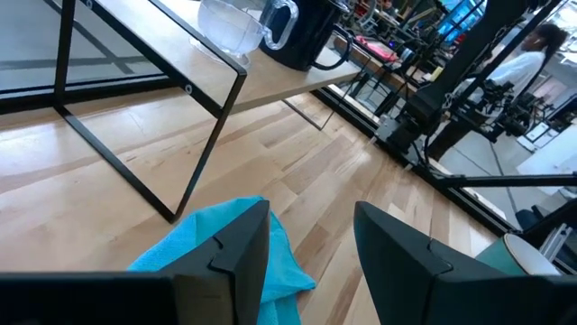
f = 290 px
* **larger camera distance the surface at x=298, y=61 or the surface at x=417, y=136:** The surface at x=417, y=136
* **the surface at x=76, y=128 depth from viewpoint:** 0.330 m
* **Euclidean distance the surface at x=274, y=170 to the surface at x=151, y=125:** 0.187 m
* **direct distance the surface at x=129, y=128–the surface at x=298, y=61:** 0.234 m
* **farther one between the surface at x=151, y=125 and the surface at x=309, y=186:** The surface at x=309, y=186
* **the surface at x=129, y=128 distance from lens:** 0.372 m
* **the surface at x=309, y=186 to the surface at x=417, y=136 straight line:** 0.391 m
